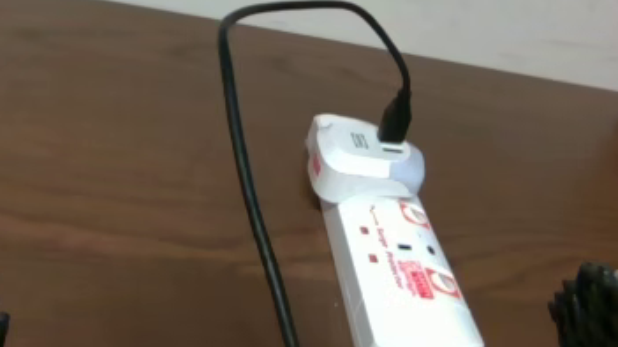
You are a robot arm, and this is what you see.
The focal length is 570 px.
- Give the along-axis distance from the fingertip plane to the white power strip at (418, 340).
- About 13.9 centimeters.
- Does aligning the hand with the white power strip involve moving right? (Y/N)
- Y
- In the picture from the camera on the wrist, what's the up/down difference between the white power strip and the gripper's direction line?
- Should be 14.7 centimeters down.
